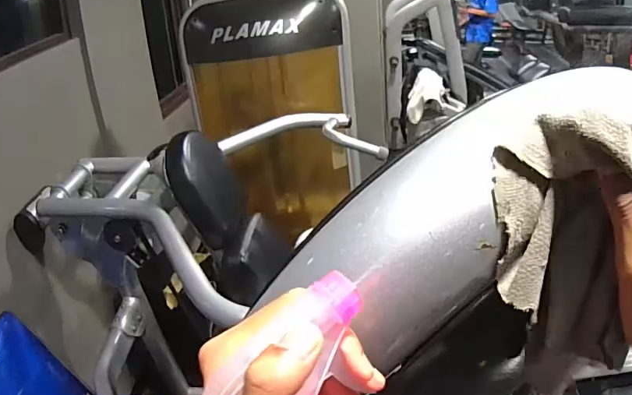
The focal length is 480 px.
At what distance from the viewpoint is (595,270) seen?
0.225m

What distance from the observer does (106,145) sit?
187.4cm

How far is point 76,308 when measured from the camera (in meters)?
1.598

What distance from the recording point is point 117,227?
1.207m

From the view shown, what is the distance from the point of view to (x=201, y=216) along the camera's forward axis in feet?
3.896

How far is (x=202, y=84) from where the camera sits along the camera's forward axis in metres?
1.940

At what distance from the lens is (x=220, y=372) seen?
17.4cm

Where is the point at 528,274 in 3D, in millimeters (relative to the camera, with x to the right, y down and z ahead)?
(108, 39, 226)

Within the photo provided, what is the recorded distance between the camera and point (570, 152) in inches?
8.49

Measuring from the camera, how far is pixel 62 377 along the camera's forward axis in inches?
50.10

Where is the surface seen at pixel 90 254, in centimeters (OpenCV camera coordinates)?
(-71.6, 16.2, 137.9)

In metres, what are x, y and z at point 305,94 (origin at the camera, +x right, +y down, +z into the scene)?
(-0.045, -0.381, 1.755)
